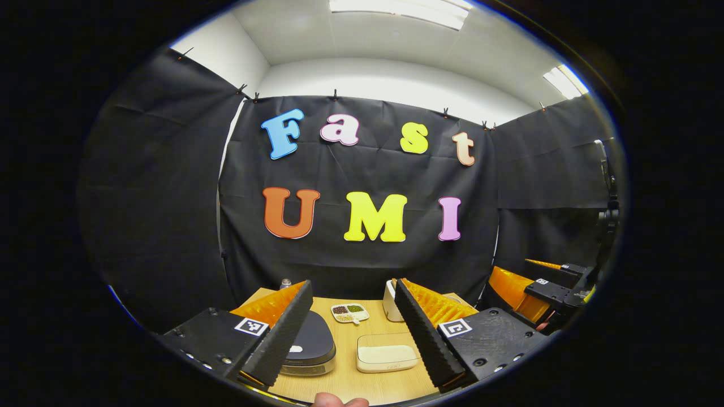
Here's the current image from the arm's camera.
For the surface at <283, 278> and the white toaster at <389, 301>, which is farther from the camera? the surface at <283, 278>
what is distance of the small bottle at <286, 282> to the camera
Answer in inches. 24.4 inches
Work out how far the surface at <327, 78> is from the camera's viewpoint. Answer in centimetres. 105.3 centimetres
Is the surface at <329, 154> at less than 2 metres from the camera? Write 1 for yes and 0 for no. 1
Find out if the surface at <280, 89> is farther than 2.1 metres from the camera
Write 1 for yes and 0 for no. 0
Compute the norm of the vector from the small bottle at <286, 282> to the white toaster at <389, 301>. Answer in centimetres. 42.5 centimetres
